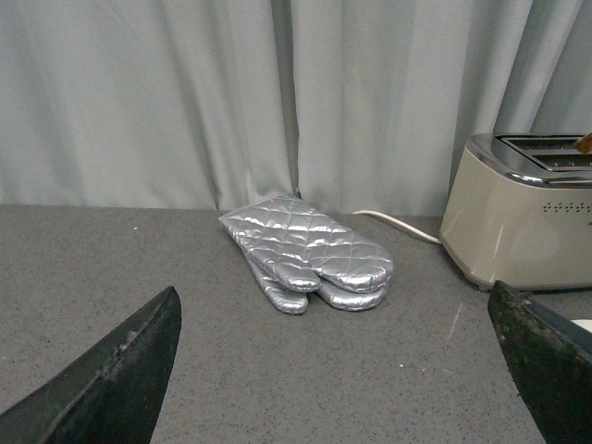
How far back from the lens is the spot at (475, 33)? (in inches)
It's about 20.7 inches away.
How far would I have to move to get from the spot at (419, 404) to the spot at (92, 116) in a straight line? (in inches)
approx 24.4 inches
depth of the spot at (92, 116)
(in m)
About 0.592 meters.
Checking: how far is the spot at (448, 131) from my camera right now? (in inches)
The camera is 23.3 inches from the spot at (448, 131).
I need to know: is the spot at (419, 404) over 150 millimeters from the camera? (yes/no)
Yes.
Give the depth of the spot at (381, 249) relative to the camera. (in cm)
Around 51.7 centimeters.
